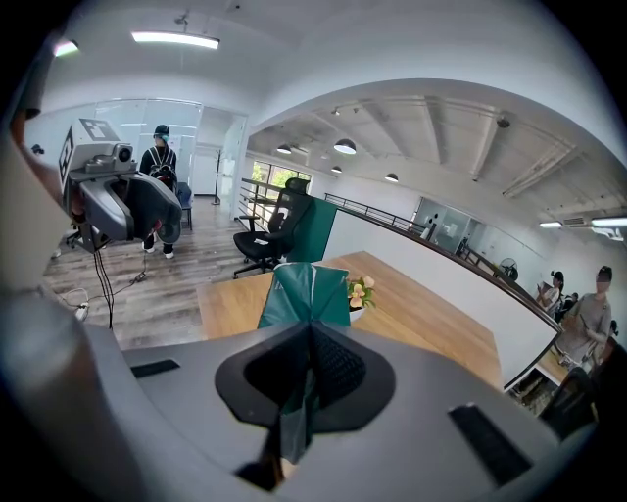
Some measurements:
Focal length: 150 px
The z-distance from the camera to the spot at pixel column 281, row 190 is 1.709m.
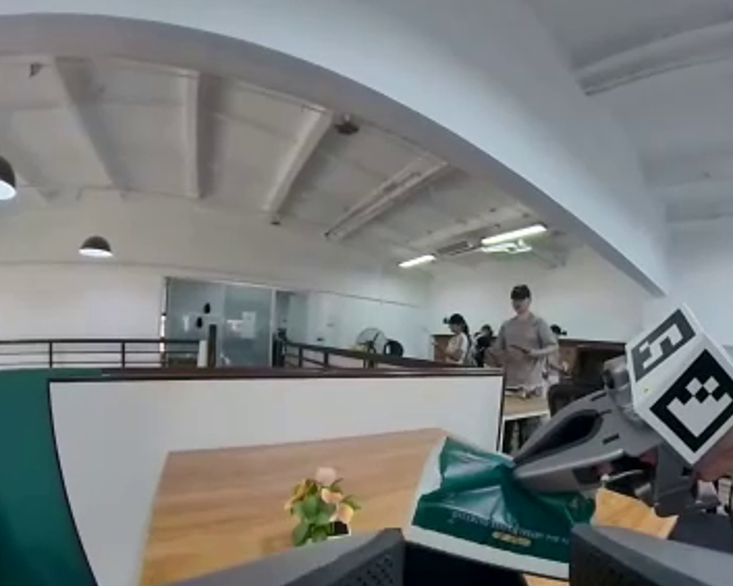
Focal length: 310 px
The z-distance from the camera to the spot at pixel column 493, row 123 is 1.689m.
